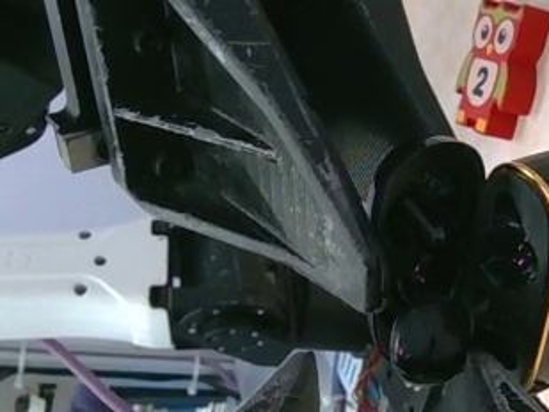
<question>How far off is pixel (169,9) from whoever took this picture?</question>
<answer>182mm or so.</answer>
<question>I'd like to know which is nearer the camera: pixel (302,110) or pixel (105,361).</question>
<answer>Pixel (302,110) is closest.</answer>
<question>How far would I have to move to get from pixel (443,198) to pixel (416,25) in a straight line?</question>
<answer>Just about 420mm.</answer>
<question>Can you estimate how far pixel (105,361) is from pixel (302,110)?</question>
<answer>I get 704mm.</answer>
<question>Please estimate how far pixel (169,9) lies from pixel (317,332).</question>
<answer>They're about 331mm apart.</answer>
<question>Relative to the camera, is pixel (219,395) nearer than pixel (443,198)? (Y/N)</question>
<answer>N</answer>
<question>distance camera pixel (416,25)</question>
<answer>Roughly 542mm.</answer>
